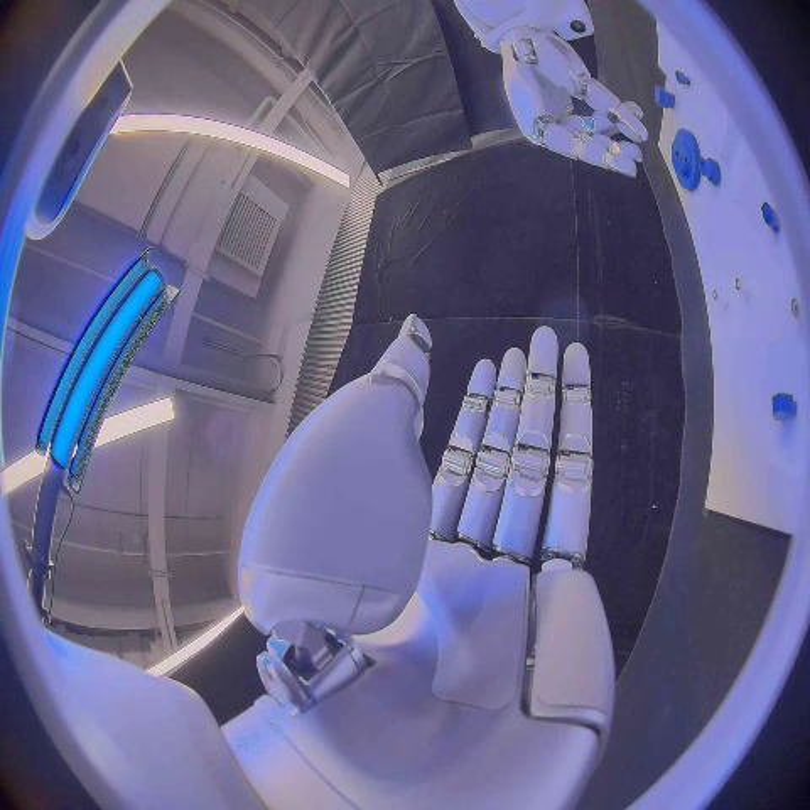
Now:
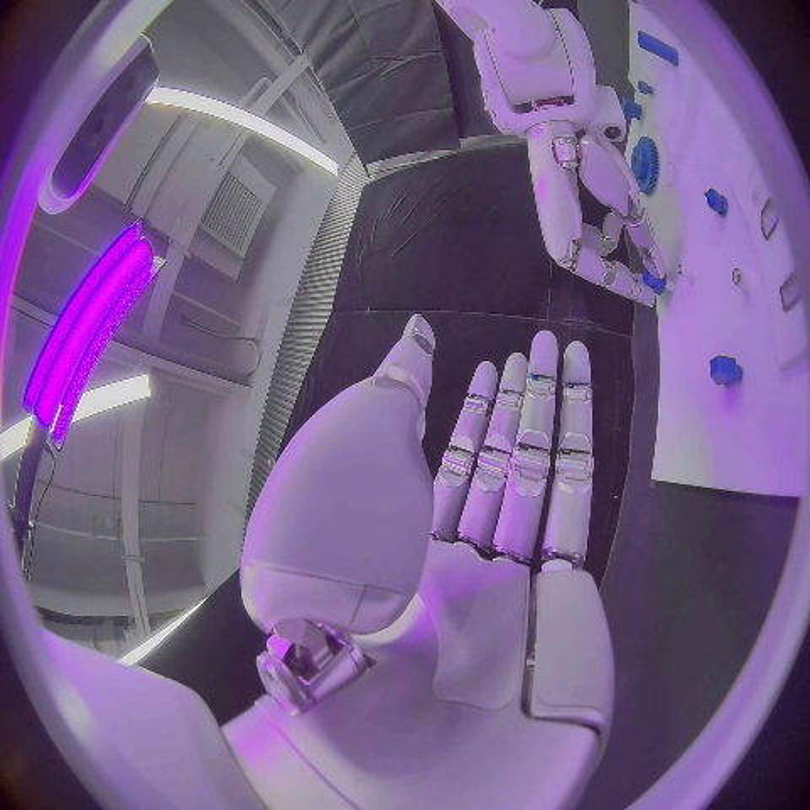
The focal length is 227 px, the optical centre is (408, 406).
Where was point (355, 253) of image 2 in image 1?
[373, 264]
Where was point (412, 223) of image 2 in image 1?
[429, 229]
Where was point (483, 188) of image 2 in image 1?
[500, 186]
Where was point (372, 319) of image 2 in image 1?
[393, 331]
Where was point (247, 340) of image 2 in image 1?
[269, 357]
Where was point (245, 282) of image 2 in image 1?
[264, 300]
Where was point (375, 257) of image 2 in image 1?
[393, 266]
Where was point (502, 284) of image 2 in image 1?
[527, 285]
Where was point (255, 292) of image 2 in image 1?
[275, 309]
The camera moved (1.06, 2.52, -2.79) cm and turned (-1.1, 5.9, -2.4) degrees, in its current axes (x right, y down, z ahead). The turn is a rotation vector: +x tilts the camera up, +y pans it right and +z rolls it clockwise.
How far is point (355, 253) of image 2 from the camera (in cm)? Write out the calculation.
In image 1: (373, 264)
Lens distortion: too large to triangulate
Depth ≈ 111.0 cm
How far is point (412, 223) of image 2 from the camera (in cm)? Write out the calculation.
In image 1: (429, 229)
Lens distortion: too large to triangulate
Depth ≈ 94.5 cm
